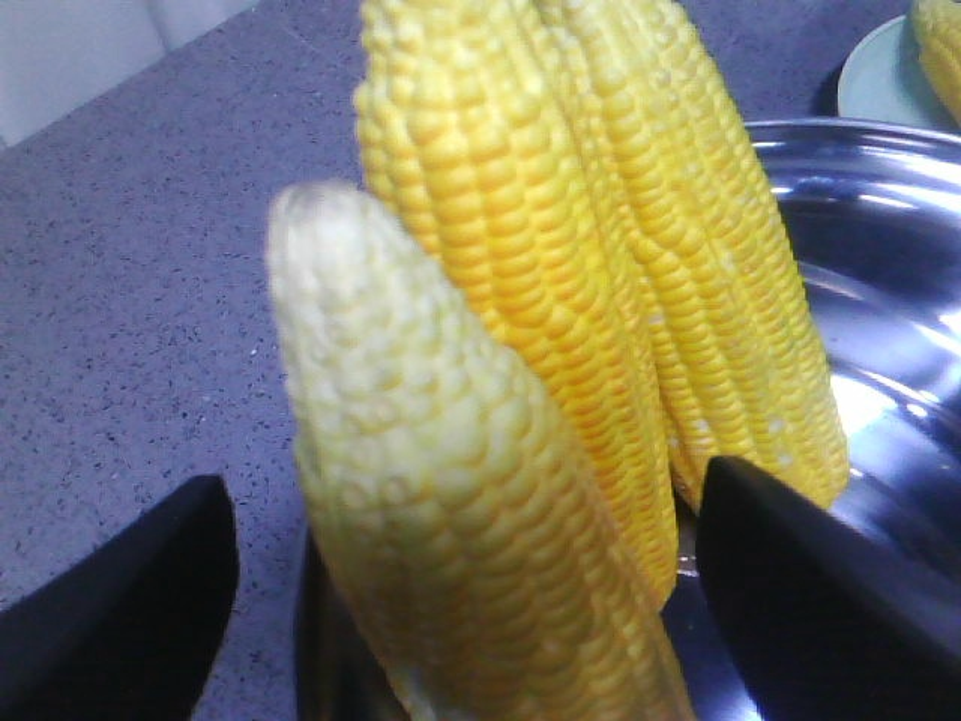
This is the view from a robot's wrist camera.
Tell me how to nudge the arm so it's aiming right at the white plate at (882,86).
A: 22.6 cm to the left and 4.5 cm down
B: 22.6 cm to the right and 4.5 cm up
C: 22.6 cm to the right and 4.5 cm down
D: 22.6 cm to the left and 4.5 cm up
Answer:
B
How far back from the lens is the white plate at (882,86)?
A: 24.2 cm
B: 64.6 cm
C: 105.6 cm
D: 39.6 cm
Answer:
D
